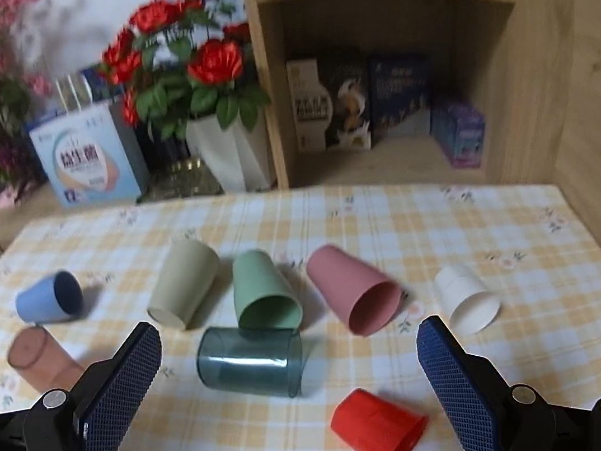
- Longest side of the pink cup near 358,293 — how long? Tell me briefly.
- That's around 118 mm.
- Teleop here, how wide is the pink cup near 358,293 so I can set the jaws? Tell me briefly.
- Approximately 62 mm.
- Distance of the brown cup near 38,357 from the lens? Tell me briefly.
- Looks like 284 mm.
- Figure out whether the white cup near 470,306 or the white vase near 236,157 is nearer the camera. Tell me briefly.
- The white cup is nearer.
